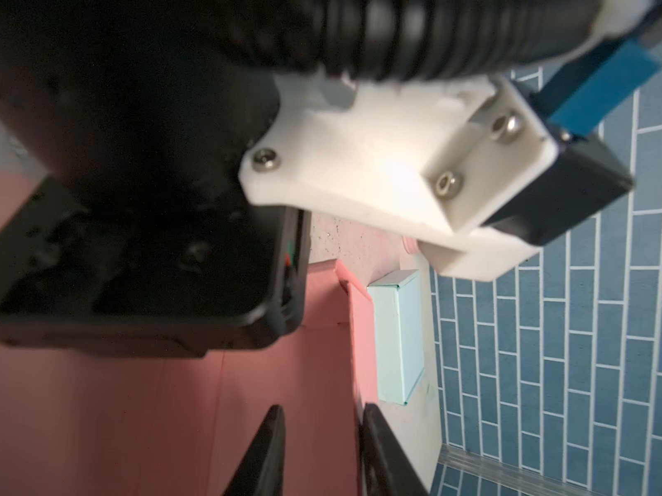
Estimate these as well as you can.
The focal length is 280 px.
Which is nearest the camera out of the spot at pixel (x=550, y=308) and the spot at pixel (x=277, y=427)?
the spot at pixel (x=277, y=427)
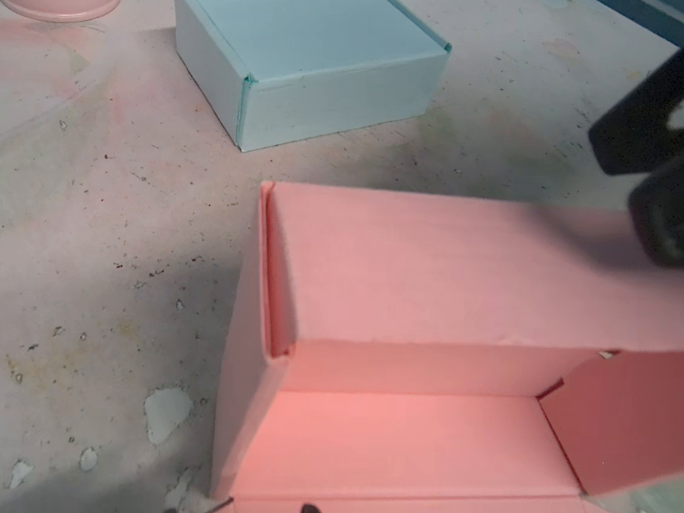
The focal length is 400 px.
Which is nearest the camera out of the spot at pixel (x=270, y=238) and the spot at pixel (x=315, y=136)?
the spot at pixel (x=270, y=238)
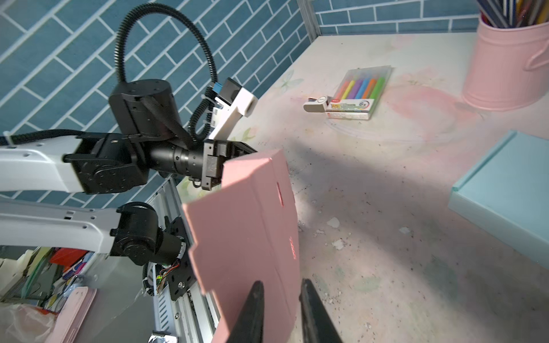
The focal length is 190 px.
Which is nearest the camera out of the spot at pixel (x=491, y=131) and the spot at pixel (x=461, y=69)?
the spot at pixel (x=491, y=131)
